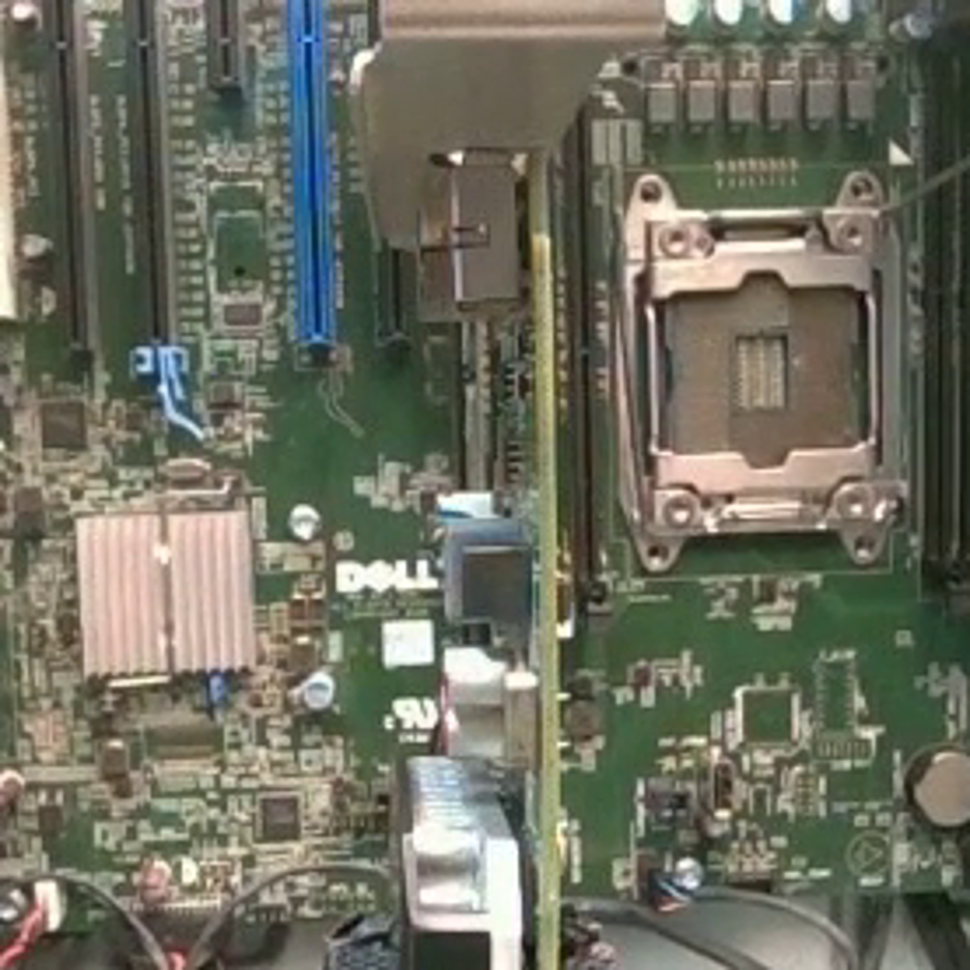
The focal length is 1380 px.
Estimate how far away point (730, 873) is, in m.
0.376
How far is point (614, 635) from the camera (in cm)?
36.8
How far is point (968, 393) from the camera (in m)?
0.365
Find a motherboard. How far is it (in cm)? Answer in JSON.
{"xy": [232, 449], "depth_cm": 36.0}
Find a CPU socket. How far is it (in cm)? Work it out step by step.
Position in the image: (761, 316)
Edge pixels: (755, 213), (761, 535)
Apparent size = sqrt((761 - 755)^2 + (535 - 213)^2) = 322 px
Actual size: about 8.4 cm
Depth = focal length * actual size / apparent size = 1380 * 8.4 / 322 = 36.0 cm
